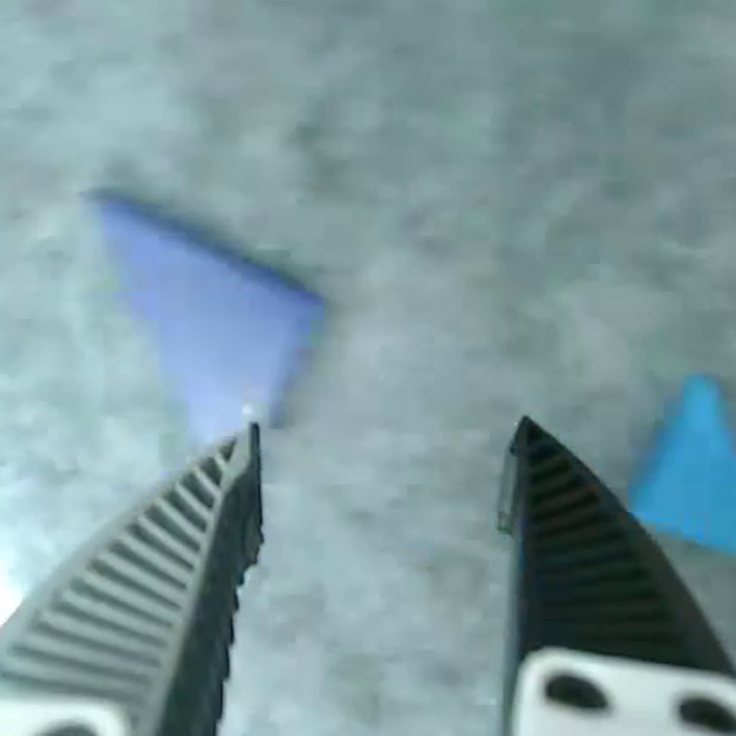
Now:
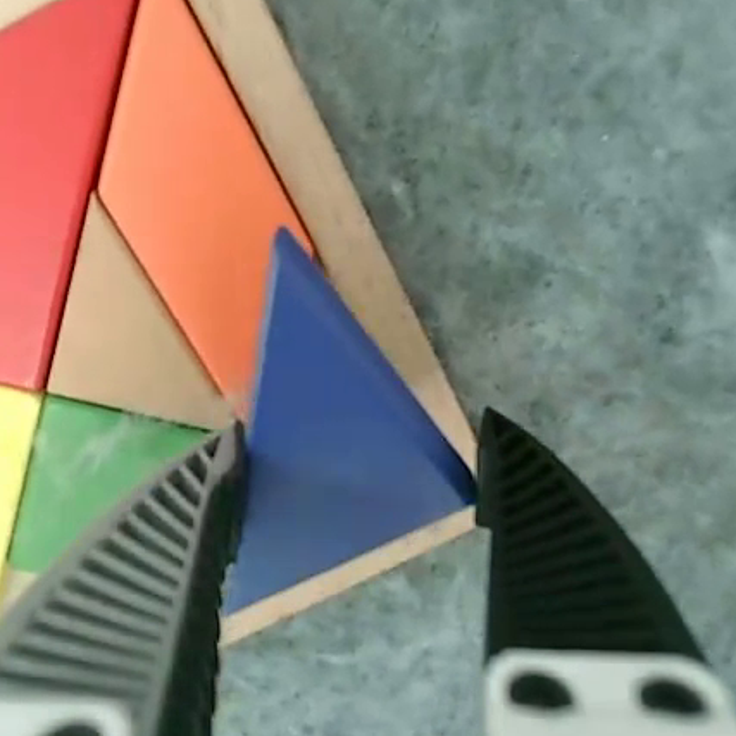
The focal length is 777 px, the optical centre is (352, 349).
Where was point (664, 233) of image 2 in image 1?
out of view
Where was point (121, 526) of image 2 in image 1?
on the gripper
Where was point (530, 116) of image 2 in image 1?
out of view
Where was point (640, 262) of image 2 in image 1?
out of view
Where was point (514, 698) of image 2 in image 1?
on the gripper
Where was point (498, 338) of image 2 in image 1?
out of view
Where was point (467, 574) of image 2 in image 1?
out of view
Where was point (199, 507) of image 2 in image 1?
on the gripper
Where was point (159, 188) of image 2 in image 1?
out of view
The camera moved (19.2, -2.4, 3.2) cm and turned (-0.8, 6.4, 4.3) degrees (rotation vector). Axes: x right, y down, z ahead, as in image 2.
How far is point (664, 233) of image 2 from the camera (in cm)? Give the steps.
Match in image 1: out of view, so can't triangulate
Depth ≈ 14.4 cm
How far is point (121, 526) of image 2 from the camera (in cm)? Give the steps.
Match in image 1: it moves with the camera, so can't triangulate
Depth ≈ 10.0 cm
